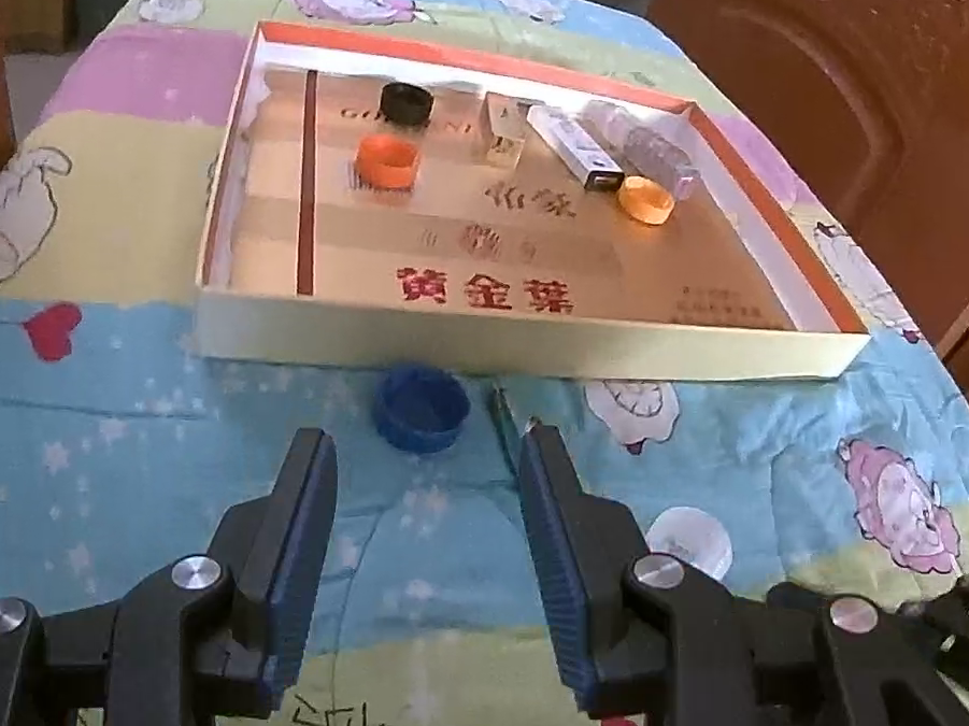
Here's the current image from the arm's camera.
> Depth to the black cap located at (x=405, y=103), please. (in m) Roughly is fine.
0.36
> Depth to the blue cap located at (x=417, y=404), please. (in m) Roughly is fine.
0.22
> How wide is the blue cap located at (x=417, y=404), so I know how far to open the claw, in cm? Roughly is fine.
3
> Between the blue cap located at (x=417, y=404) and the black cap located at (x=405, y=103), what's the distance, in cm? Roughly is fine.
20
